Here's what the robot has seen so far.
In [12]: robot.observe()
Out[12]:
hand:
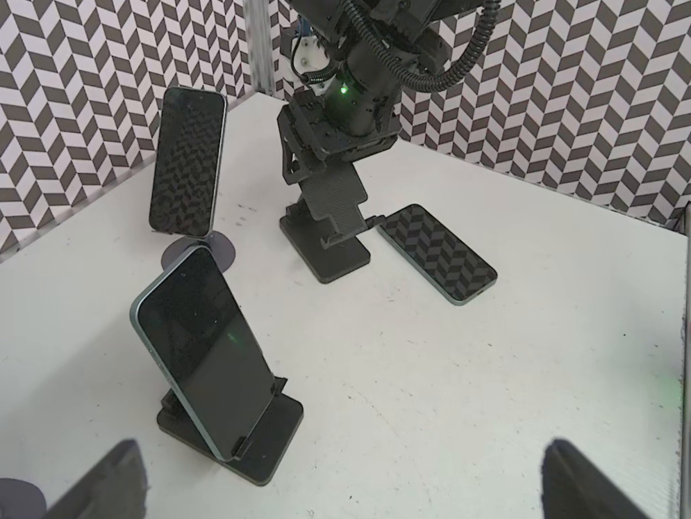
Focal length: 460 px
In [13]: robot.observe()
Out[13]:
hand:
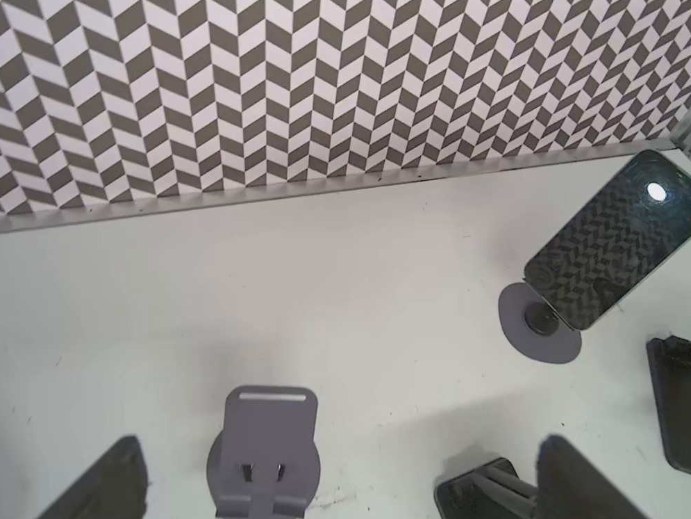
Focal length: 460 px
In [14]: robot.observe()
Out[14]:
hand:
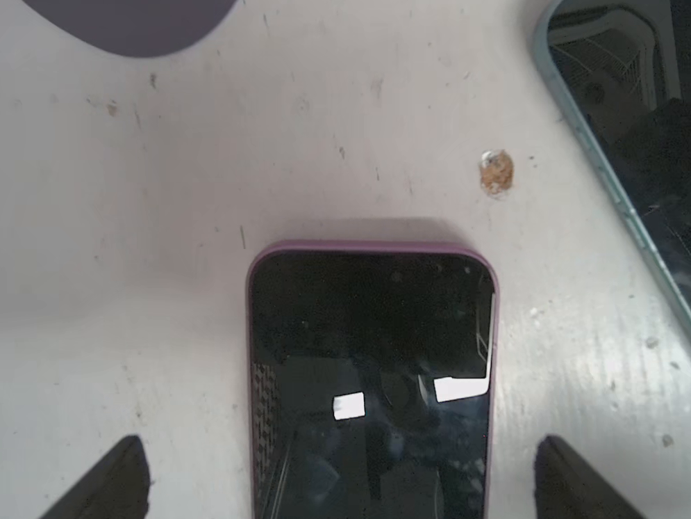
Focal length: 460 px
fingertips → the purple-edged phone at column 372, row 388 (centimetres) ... 4.9
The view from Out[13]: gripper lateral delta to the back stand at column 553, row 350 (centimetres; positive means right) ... +21.9
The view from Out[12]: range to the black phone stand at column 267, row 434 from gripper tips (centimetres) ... 34.0
